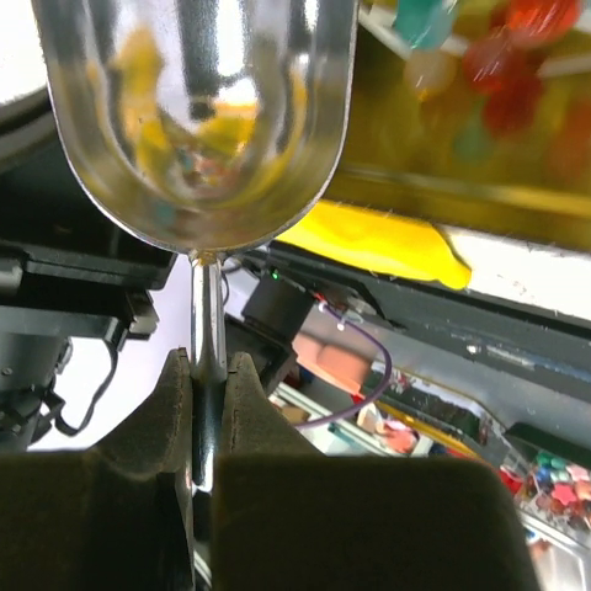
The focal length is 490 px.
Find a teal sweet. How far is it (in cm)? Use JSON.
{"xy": [425, 21], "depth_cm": 11.9}
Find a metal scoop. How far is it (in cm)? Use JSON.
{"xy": [201, 111], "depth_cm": 10.9}
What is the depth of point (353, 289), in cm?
42.7
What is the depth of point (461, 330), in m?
0.385
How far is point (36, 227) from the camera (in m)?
0.158
